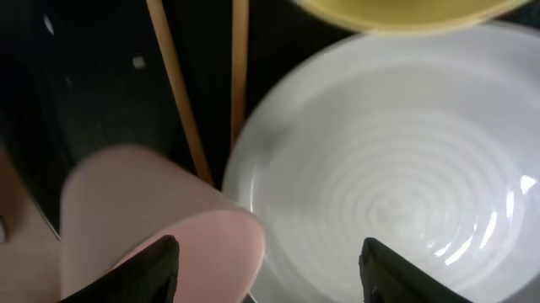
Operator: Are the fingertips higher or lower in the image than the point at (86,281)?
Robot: higher
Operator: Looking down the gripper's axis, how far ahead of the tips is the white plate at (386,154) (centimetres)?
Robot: 5.7
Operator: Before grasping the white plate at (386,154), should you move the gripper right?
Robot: yes
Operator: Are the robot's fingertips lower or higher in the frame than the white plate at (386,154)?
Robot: lower
